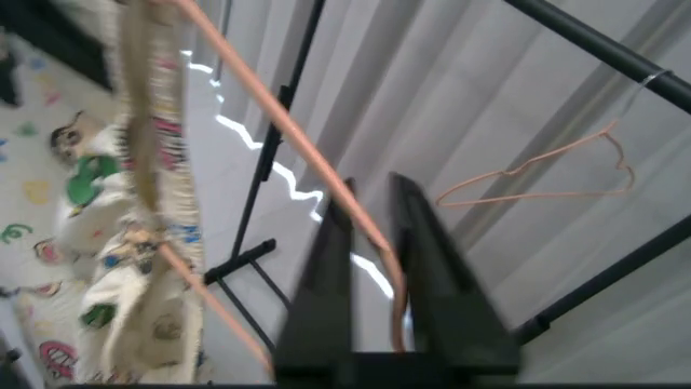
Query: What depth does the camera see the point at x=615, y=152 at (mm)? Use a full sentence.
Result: The camera is separated from the point at x=615, y=152 by 804mm.
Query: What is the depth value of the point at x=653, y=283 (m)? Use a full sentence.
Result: The distance from the camera to the point at x=653, y=283 is 0.83m.
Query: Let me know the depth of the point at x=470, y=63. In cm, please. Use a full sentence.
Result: From the viewpoint of this photo, the point at x=470, y=63 is 97cm away.
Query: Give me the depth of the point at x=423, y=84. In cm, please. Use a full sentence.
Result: Measured from the camera, the point at x=423, y=84 is 108cm away.
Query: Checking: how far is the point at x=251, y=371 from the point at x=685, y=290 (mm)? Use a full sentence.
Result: In the real scene, the point at x=251, y=371 and the point at x=685, y=290 are separated by 1144mm, point to point.
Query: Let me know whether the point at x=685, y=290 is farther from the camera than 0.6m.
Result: Yep
